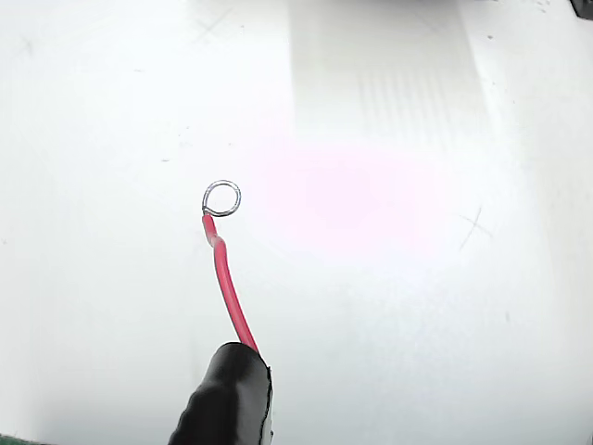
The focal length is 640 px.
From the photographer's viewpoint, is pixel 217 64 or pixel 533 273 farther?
pixel 217 64

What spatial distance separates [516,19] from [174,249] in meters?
0.212

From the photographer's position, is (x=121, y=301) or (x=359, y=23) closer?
(x=121, y=301)

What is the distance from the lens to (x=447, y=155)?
0.895 feet

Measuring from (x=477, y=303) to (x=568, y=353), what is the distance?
0.147ft

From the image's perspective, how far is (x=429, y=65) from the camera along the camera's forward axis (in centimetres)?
29.5

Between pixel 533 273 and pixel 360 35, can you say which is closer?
pixel 533 273

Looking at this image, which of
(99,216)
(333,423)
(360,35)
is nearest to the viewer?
(333,423)

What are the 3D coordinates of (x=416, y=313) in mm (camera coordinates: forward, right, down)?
(243, 39, 35)

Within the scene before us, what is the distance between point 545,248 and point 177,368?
0.157m

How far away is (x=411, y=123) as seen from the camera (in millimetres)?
280

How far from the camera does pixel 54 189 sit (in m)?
0.265

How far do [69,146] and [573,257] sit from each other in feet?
0.756

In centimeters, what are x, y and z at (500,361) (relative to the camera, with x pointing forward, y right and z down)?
(23.4, 7.3, 5.3)

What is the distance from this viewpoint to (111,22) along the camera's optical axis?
0.308 m

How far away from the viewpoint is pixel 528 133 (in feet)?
0.914

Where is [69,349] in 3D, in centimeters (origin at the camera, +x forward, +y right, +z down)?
(23.4, -9.8, 5.0)

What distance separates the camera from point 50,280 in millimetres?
247

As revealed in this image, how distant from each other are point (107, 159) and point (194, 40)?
0.076 metres

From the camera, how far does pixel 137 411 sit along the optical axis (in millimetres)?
225

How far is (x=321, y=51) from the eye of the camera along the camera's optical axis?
0.297 metres

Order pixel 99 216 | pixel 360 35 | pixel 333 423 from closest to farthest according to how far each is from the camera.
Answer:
pixel 333 423
pixel 99 216
pixel 360 35

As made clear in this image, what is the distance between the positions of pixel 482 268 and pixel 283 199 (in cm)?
8.6
